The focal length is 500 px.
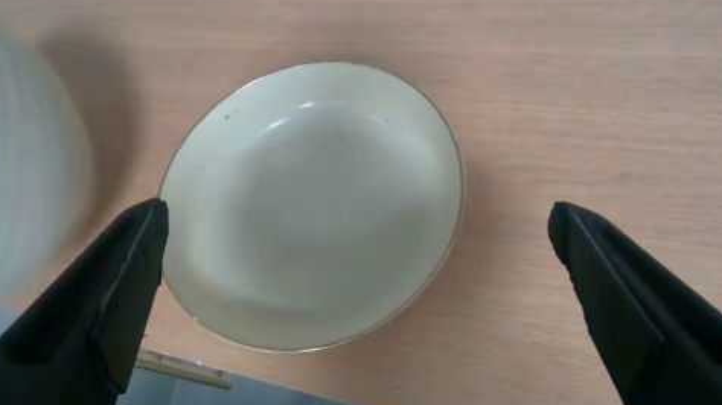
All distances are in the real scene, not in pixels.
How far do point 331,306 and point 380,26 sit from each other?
0.162 m

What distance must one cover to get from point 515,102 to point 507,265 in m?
0.081

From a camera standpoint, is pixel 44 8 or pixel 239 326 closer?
pixel 239 326

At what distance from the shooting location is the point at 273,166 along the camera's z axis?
0.888 ft

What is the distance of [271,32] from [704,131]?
0.771 feet

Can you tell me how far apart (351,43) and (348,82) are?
0.042m

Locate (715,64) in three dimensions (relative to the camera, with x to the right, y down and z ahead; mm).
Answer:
(153, -60, 230)

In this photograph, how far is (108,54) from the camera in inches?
14.02

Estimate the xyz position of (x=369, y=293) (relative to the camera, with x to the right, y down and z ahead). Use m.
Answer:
(0.004, 0.042, 0.230)

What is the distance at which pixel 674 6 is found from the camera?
24.5 centimetres

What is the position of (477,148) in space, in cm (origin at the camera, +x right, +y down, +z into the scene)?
(5.5, -2.6, 24.6)

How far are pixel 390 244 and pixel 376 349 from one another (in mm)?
49

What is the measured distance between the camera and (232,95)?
0.879 feet

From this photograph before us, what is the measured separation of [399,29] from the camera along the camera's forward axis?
286 millimetres

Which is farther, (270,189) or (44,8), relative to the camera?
(44,8)

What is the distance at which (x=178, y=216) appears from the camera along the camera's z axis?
0.254 m

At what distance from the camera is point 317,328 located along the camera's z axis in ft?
0.729

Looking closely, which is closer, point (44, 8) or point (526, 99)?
point (526, 99)

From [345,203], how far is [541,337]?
109mm

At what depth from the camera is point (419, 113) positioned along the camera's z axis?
246mm

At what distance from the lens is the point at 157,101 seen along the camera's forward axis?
326 mm
